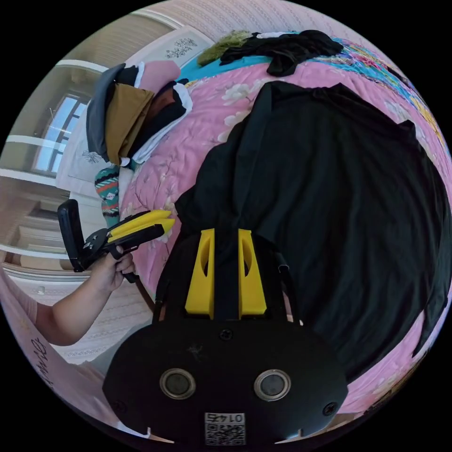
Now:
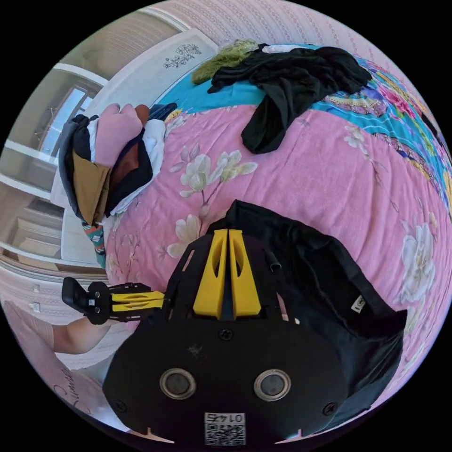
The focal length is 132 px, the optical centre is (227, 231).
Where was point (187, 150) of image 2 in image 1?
[220, 87]
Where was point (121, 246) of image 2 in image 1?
[146, 183]
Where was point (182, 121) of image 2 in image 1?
[203, 82]
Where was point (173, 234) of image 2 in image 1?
[224, 126]
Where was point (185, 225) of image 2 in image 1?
[236, 116]
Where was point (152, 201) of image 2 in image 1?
[190, 124]
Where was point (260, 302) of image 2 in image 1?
on the gripper
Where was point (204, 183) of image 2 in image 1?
[246, 93]
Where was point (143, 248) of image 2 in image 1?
[182, 158]
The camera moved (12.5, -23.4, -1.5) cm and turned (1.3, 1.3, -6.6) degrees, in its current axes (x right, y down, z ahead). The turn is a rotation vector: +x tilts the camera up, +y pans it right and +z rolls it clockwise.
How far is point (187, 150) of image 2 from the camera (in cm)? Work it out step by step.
Same point in image 1: (220, 87)
Lens distortion: too large to triangulate
Estimated depth ≈ 28.7 cm
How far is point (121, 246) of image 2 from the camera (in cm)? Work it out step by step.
Same point in image 1: (146, 183)
Lens distortion: too large to triangulate
Estimated depth ≈ 38.8 cm
